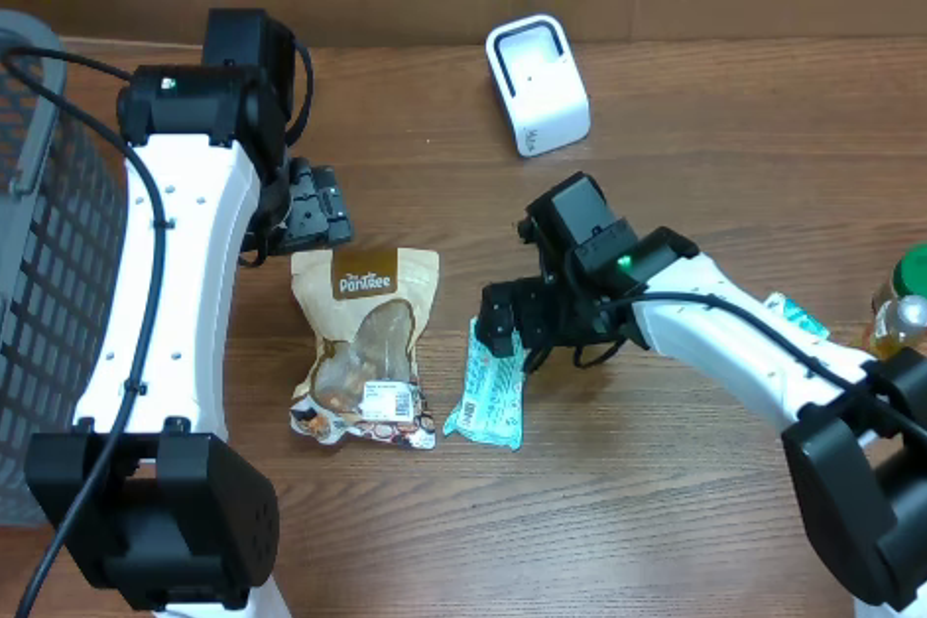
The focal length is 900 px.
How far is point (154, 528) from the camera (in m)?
0.482
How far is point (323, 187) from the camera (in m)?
0.736
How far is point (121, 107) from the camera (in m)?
0.535
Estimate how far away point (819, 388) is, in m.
0.506
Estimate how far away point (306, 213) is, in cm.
70.7
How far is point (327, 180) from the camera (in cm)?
74.5
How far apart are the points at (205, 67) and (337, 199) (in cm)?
21.2
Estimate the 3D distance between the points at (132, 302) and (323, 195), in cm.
28.4
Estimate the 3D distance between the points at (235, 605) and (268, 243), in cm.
29.6
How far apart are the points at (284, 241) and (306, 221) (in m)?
0.023
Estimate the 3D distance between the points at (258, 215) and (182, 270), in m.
0.183
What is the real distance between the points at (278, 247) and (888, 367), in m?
0.459
